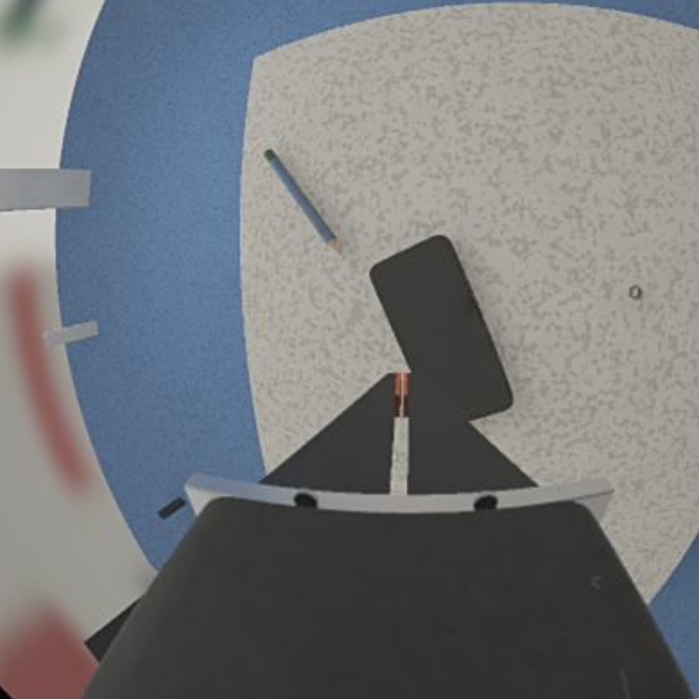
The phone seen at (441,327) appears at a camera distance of 23.8 cm.
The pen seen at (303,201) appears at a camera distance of 26.2 cm.
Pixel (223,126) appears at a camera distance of 126.9 cm.
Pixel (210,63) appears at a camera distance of 122.7 cm.
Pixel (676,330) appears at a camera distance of 16.0 cm.
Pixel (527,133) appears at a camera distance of 17.7 cm.
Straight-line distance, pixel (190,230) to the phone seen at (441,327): 164.2 cm.
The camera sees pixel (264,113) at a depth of 26.8 cm.
